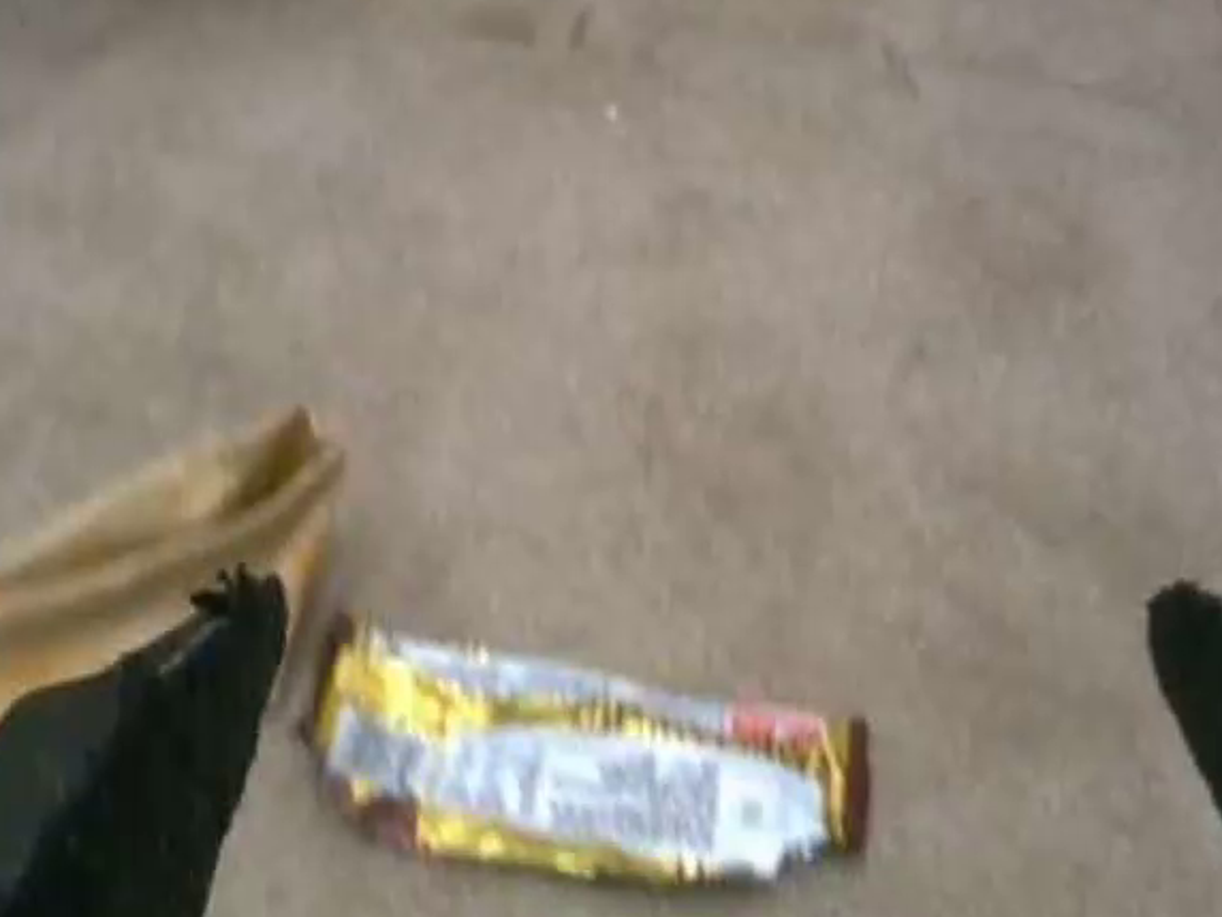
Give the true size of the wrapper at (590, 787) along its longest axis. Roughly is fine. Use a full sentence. Based on the photo, the length of the wrapper at (590, 787) is estimated at 20 cm.
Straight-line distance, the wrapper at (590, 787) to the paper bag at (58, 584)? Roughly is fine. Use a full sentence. The direct distance between the wrapper at (590, 787) and the paper bag at (58, 584) works out to 20 cm.
